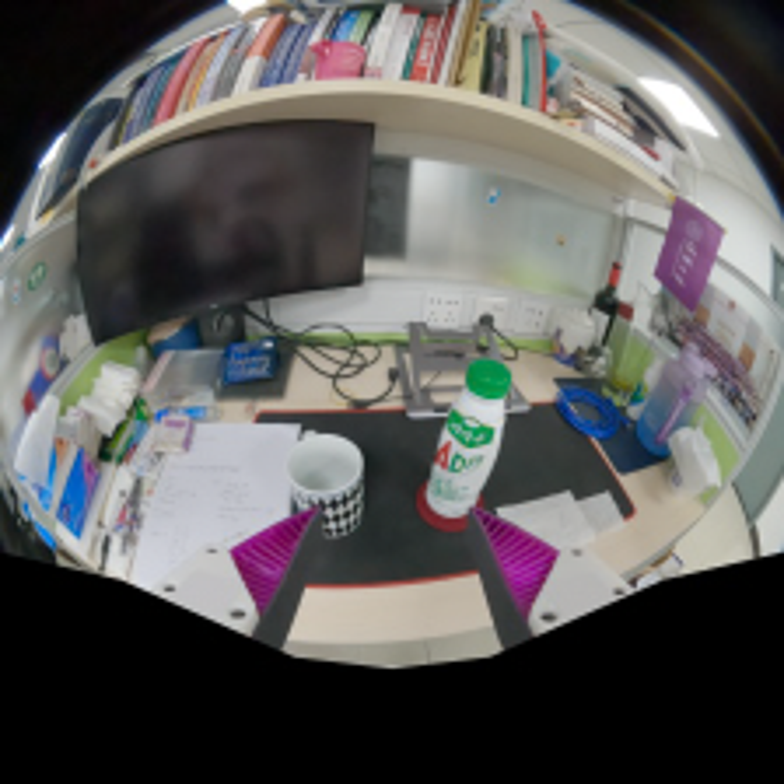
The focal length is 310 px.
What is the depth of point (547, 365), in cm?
66.8
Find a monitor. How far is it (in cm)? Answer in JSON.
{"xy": [243, 215], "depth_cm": 38.4}
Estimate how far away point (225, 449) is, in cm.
39.3
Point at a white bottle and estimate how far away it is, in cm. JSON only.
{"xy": [470, 442], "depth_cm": 27.0}
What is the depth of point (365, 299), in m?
0.625
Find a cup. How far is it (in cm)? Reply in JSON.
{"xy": [323, 470], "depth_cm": 34.2}
